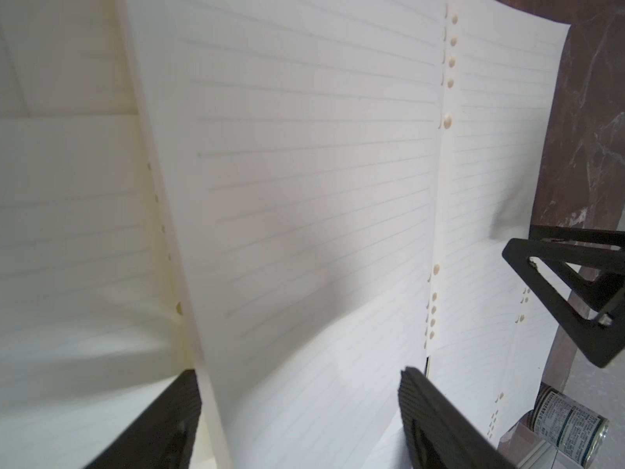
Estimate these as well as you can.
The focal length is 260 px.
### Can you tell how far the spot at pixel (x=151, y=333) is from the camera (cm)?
Approximately 10 cm

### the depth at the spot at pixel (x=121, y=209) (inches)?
Approximately 3 in

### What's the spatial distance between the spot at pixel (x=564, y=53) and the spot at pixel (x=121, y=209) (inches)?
Approximately 13 in

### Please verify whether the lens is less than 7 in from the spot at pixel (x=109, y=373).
Yes

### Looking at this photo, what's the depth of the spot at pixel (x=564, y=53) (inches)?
Approximately 9 in

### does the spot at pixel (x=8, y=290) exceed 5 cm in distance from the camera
Yes

